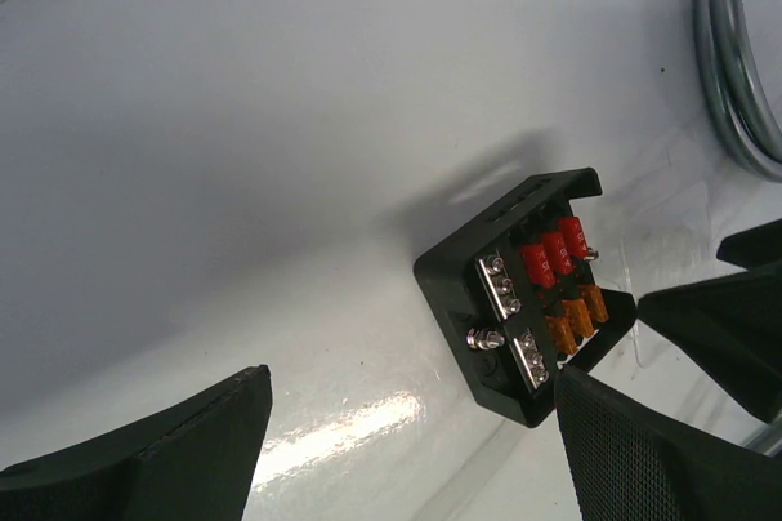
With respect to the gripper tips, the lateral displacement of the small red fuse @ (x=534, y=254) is 6 centimeters right.
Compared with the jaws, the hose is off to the right.
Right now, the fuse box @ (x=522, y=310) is 9 centimeters from the gripper tips.
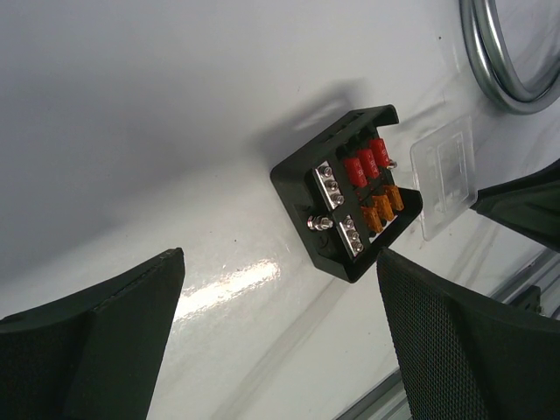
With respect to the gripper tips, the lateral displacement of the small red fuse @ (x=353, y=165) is 5 centimeters right.
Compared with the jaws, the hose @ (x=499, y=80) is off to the right.
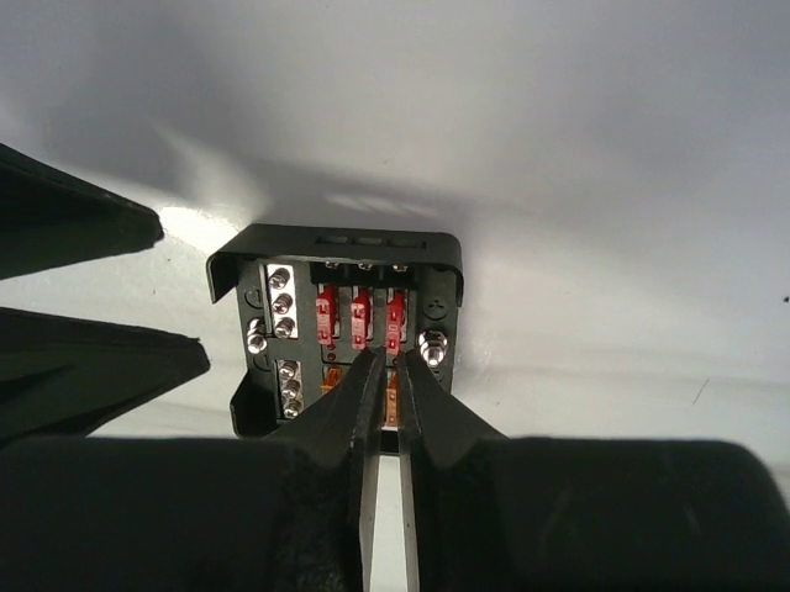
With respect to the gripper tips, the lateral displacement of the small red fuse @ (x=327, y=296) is 2 centimeters left.
